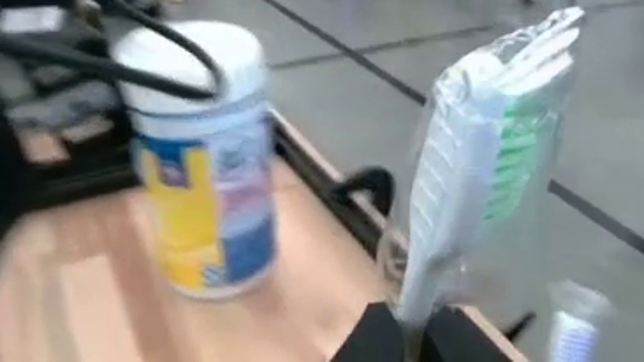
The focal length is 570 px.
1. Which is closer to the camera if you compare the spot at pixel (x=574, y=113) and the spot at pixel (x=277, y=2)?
the spot at pixel (x=574, y=113)
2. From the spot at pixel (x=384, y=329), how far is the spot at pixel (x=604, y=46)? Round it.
around 13 ft
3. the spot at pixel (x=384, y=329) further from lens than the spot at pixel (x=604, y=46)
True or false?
false
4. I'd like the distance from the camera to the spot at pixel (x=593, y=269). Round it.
around 6 ft
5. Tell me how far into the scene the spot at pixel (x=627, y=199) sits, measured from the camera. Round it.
around 7 ft
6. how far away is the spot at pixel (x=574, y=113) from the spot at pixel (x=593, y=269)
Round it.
around 4 ft
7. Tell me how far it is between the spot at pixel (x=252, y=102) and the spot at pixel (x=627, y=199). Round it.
around 7 ft
